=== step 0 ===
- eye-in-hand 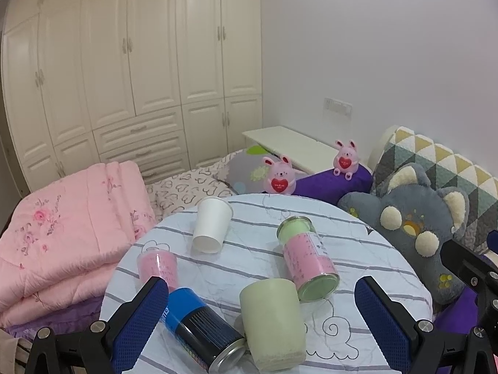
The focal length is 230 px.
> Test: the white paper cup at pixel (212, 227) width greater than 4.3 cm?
yes
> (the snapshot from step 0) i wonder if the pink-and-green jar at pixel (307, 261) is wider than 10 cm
no
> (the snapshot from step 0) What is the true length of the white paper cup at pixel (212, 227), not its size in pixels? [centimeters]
10.4
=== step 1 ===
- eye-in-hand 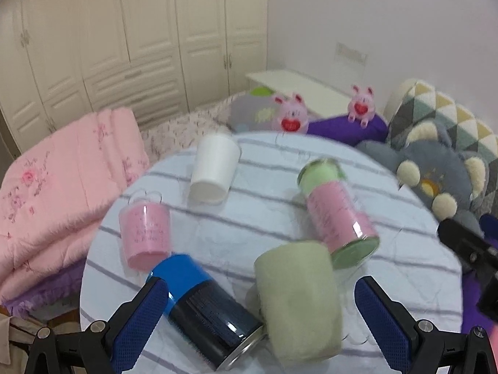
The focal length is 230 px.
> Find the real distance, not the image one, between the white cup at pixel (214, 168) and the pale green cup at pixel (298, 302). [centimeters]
20.0
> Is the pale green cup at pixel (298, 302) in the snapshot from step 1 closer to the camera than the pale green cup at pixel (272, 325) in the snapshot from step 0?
yes
